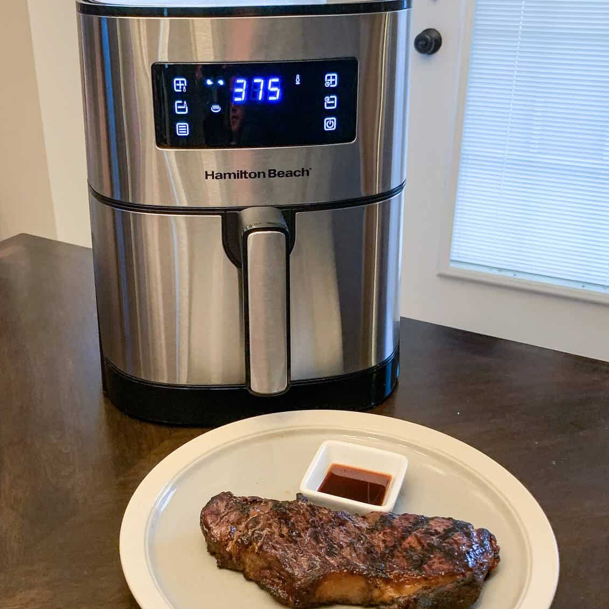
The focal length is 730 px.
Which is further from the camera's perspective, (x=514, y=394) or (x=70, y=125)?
(x=70, y=125)

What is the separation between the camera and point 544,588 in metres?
0.49

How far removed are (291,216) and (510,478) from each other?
0.98ft

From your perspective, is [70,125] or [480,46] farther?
[70,125]

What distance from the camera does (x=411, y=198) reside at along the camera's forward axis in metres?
2.01

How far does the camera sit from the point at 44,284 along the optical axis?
108 cm

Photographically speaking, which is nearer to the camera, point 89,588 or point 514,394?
point 89,588

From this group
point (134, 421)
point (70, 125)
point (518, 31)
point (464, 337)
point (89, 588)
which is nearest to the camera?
point (89, 588)

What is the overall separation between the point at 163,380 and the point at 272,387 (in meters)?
0.12

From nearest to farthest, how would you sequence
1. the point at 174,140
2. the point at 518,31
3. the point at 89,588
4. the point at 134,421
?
the point at 89,588, the point at 174,140, the point at 134,421, the point at 518,31

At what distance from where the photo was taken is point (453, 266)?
6.67 ft

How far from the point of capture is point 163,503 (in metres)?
0.60

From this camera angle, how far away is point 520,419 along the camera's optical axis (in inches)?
29.5

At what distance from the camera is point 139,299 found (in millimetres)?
698

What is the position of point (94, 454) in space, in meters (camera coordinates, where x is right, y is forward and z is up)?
(-0.20, 0.70, -0.14)

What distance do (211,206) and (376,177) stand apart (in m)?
0.16

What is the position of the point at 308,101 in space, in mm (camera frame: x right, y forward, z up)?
(3, 640, 178)

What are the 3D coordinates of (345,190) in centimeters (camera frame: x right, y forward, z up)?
(4, 68, 11)

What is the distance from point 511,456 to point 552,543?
160 millimetres

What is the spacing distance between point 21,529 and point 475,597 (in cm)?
36

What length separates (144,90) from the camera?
2.04 ft

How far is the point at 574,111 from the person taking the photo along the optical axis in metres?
1.76

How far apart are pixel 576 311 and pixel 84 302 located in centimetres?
136
